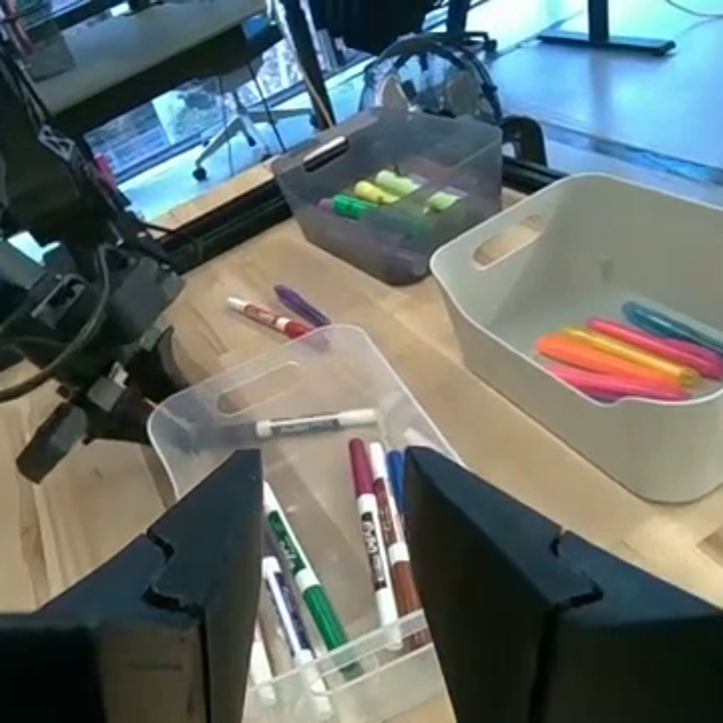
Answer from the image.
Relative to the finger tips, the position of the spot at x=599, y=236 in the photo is higher.
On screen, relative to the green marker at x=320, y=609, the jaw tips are higher.
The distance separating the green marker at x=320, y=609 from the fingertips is 252 millimetres.
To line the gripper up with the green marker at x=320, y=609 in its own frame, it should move 11 millimetres to the right and 183 millimetres down.
